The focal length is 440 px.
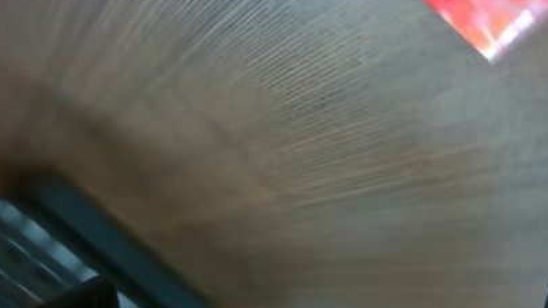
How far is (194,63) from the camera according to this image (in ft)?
0.758

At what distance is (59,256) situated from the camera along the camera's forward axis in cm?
43.9

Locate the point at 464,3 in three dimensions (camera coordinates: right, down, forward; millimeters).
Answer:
(47, -37, 103)

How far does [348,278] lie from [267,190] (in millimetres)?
87

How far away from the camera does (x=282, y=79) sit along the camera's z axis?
0.672 ft

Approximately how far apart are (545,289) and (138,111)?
255 mm

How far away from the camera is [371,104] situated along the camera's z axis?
0.186 meters

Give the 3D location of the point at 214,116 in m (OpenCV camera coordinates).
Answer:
(-0.032, -0.021, 0.254)

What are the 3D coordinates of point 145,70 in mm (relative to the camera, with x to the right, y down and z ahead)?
(-71, -47, 258)

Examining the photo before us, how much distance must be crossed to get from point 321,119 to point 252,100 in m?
0.039

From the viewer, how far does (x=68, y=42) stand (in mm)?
282

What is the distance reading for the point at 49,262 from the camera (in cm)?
43.3

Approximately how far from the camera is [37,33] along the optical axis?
0.295 m

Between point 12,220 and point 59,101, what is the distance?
0.488 ft

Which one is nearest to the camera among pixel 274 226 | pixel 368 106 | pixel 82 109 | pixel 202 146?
pixel 368 106

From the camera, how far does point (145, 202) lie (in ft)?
1.283

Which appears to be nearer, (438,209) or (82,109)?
(438,209)

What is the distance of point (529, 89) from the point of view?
142 mm

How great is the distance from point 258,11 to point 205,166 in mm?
137

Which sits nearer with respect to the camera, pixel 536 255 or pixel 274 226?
pixel 536 255

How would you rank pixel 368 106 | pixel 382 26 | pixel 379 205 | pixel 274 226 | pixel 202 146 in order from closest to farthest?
pixel 382 26 < pixel 368 106 < pixel 379 205 < pixel 202 146 < pixel 274 226

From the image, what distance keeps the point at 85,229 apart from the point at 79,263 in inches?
1.31

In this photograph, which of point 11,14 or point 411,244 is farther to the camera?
point 11,14
